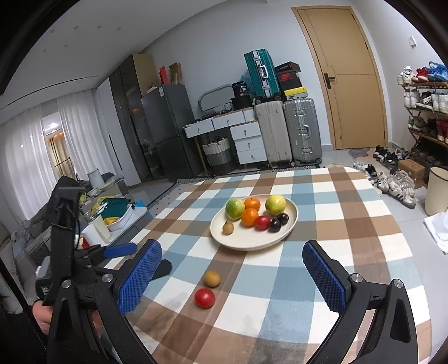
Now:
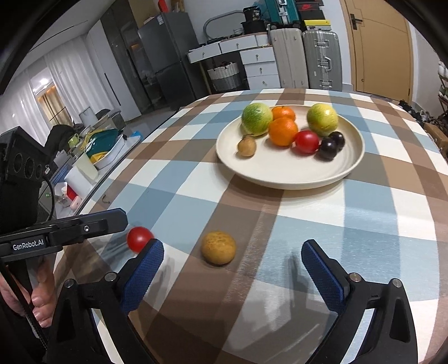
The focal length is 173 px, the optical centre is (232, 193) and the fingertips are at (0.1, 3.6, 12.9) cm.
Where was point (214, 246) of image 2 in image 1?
[210, 276]
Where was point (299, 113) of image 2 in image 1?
[263, 200]
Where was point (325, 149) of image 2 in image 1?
[273, 226]
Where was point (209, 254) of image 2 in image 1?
[207, 281]
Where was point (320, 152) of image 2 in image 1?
[270, 228]
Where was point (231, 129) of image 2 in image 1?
[220, 215]
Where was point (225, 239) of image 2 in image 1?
[215, 273]
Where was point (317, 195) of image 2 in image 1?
[265, 252]
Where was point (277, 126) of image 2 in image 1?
[245, 215]
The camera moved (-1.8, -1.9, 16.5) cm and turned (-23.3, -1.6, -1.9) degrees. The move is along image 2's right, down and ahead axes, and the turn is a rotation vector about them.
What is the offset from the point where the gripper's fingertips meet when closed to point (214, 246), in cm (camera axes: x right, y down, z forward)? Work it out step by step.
Match in image 1: (210, 276)
Lens distortion: too large to triangulate
Estimated depth ~ 13.4 cm
Right of the camera = (x - centre x) * depth / focal length = (214 - 232) * 13.4 / 173 = -1.4 cm
Down from the camera = (y - centre y) * depth / focal length = (246 - 193) * 13.4 / 173 = 4.1 cm
From the fingertips = (right, down, depth) - fingertips = (-1.4, 4.1, 13.4) - (0.1, 3.6, 12.9) = (-1.5, 0.5, 0.5) cm
If I closed now, would that point be between the fingertips? yes
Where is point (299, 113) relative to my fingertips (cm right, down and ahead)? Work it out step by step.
Match in image 1: (263, 200)
Lens distortion: too large to triangulate
Estimated depth ~ 26.9 cm
Right of the camera ~ 12.2 cm
Down from the camera ~ -14.4 cm
From the fingertips = (right, down, depth) - fingertips = (12.2, -14.4, 26.9) - (0.1, 3.6, 12.9) = (12.1, -18.0, 14.0) cm
If I closed now, would that point be between the fingertips? no
